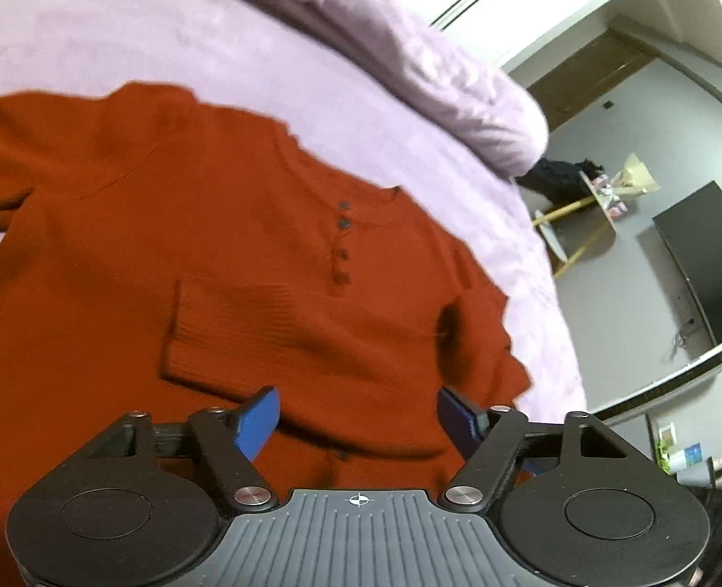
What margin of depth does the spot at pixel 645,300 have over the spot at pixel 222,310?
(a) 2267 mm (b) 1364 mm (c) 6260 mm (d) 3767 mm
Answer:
(b) 1364 mm
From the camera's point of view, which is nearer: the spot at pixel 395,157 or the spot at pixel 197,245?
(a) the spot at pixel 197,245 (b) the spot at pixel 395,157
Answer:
(a) the spot at pixel 197,245
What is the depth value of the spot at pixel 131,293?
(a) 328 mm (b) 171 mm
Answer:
(b) 171 mm
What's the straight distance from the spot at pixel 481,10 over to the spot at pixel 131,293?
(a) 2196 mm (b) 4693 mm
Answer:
(a) 2196 mm
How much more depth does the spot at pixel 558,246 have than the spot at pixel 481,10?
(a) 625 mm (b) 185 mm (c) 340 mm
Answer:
(a) 625 mm
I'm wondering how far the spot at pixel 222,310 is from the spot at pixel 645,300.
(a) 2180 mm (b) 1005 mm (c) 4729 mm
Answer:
(a) 2180 mm
